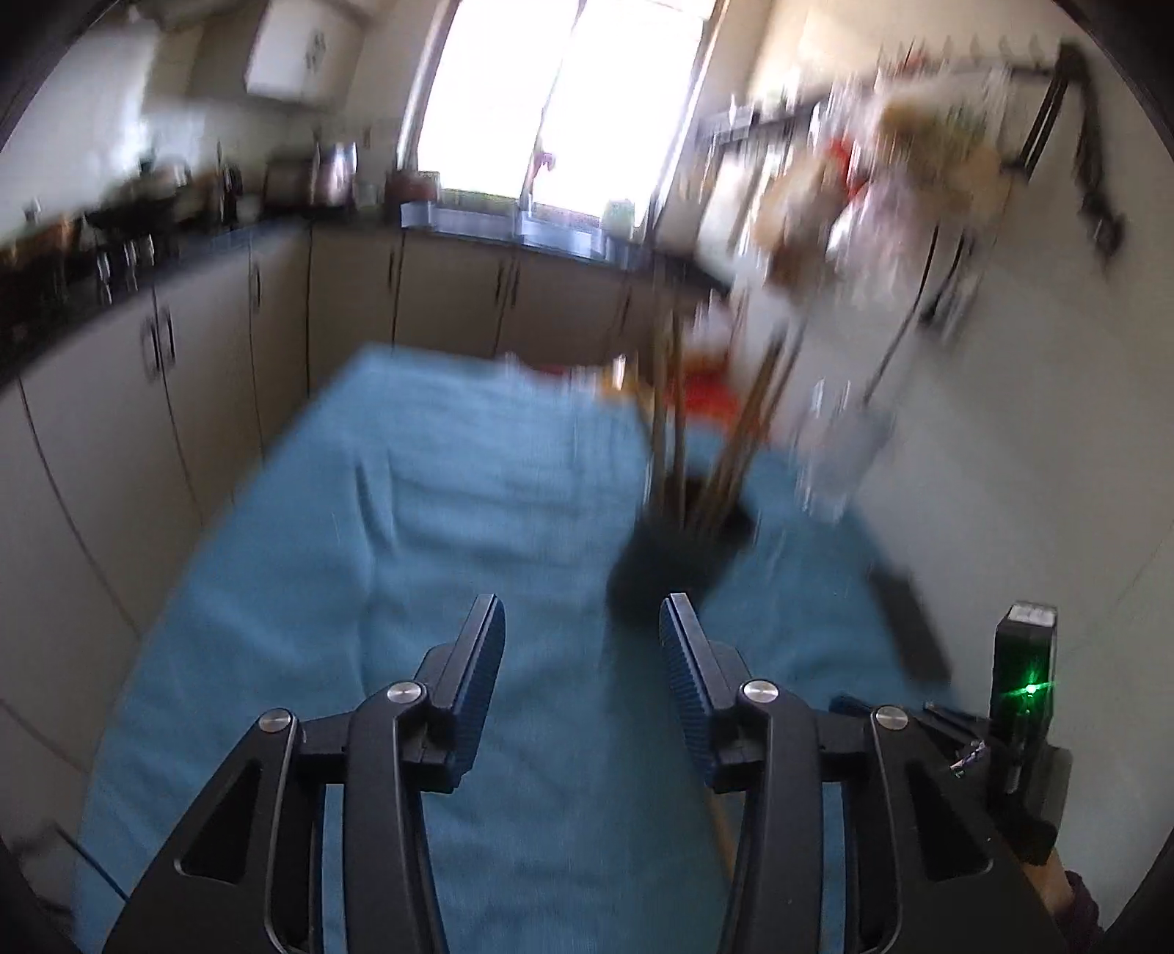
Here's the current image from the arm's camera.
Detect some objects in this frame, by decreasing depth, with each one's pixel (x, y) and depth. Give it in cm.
white kitchen cabinet: [558, 311], 139.5 cm
white kitchen cabinet: [451, 295], 133.7 cm
white kitchen cabinet: [354, 279], 126.4 cm
white kitchen cabinet: [279, 263], 101.6 cm
clear plastic cup: [837, 441], 50.5 cm
dark cylindrical holder: [660, 558], 27.9 cm

